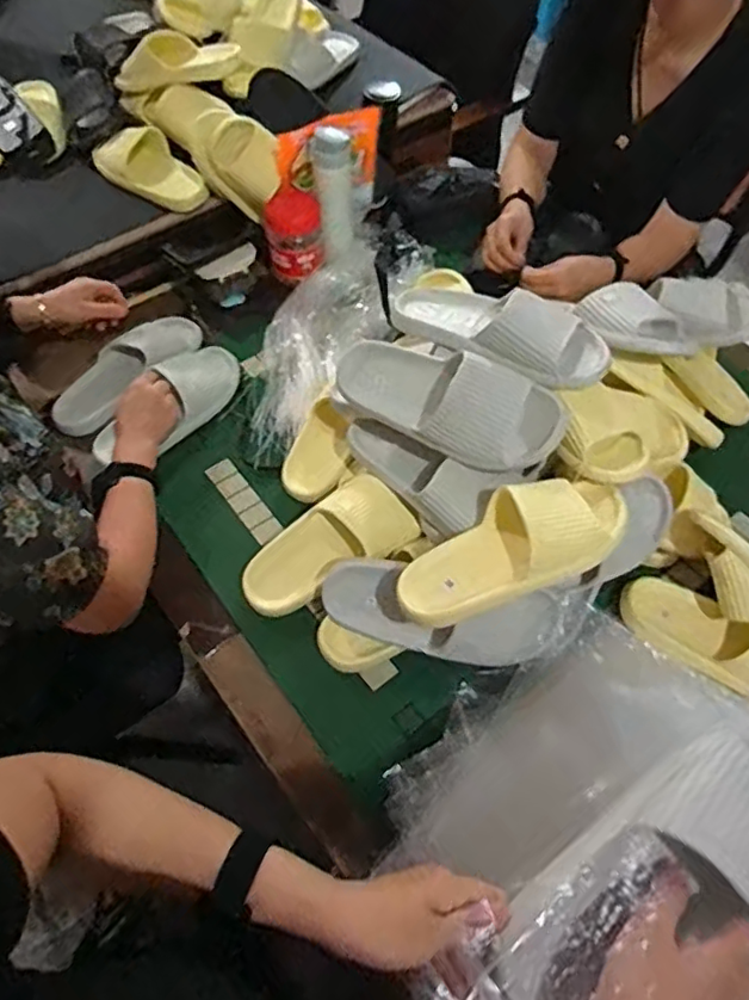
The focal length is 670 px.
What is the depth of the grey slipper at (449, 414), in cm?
79.2
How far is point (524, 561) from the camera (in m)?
0.675
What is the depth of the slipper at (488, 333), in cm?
79.4
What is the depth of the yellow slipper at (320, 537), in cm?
84.3
